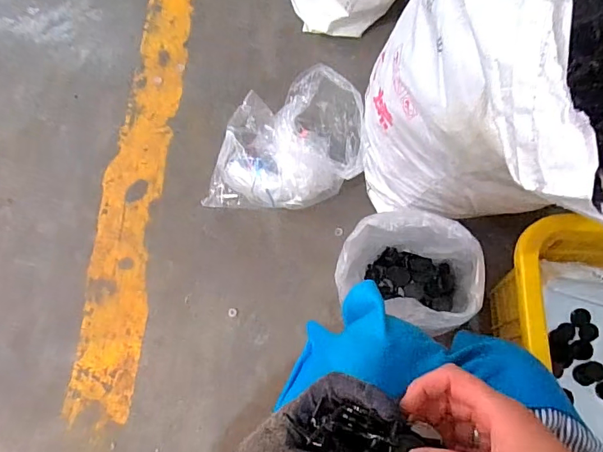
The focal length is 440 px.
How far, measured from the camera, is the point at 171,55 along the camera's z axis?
3.612ft

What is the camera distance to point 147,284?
0.92 m

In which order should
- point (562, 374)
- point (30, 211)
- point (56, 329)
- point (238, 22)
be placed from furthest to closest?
1. point (238, 22)
2. point (30, 211)
3. point (56, 329)
4. point (562, 374)

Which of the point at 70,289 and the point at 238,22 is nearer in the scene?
the point at 70,289

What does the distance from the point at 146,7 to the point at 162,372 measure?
935 mm

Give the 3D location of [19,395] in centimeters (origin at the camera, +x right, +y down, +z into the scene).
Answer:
(-55.9, 33.6, 85.8)

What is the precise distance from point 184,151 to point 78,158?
261 millimetres

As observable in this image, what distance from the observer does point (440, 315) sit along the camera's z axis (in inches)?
22.95

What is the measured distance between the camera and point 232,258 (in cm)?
94.8

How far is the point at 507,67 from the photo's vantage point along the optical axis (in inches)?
13.69

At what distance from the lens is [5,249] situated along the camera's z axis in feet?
3.16

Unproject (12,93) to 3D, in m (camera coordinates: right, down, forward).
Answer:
(-0.716, -0.327, 1.072)

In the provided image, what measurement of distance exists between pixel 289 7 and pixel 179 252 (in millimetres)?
675

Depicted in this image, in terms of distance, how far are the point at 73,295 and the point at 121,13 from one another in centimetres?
75.2

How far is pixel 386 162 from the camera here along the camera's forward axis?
772 mm

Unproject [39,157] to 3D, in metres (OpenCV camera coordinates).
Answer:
(-0.630, -0.165, 1.042)

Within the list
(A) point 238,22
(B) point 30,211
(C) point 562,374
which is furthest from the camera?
(A) point 238,22

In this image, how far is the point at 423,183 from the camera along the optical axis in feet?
2.43

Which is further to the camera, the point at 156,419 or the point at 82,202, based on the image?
the point at 82,202

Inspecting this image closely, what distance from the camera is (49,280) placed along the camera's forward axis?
937mm

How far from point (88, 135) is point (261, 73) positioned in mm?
446

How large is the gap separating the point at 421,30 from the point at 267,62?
65.7cm

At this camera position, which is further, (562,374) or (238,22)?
(238,22)
